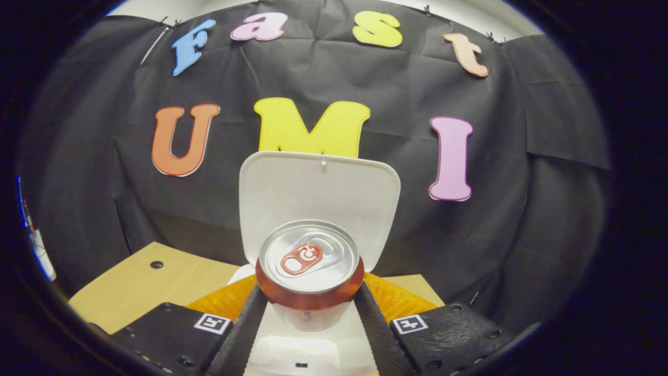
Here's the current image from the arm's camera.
- Please estimate how far the raised lid at [318, 187] lies from the can at [309, 264]. Use cm. Just the number.
= 13.1
- Is the raised lid at [318, 187] at a shallower depth than the can at [309, 264]?
= no
- If I'm looking through this camera, how far away is the spot at [291, 291]? Use cm. Just the number.
= 9.1
- How far into the scene is the spot at [179, 98], counting from the camera? Use cm. Just the number.
= 50.7
- What's the distance from my viewpoint to the spot at [358, 69]? Use cm. Just the number.
= 53.8
